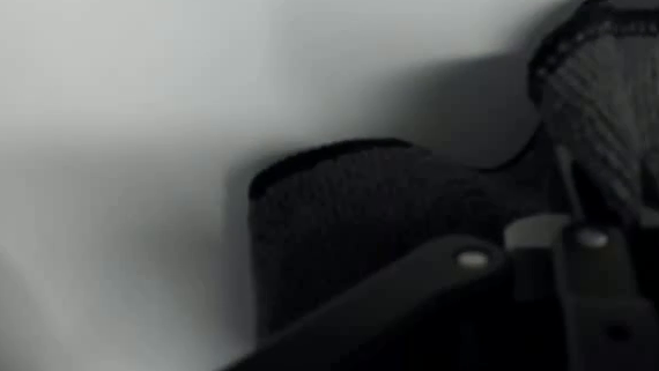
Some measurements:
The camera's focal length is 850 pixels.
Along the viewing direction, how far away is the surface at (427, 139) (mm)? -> 225 millimeters
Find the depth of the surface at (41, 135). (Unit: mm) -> 214 millimeters
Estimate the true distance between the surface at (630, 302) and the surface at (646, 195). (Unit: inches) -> 1.7 inches
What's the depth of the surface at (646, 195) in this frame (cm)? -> 13.9 centimeters
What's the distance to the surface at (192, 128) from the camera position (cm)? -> 21.8 centimeters
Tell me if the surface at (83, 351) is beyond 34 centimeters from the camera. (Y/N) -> N
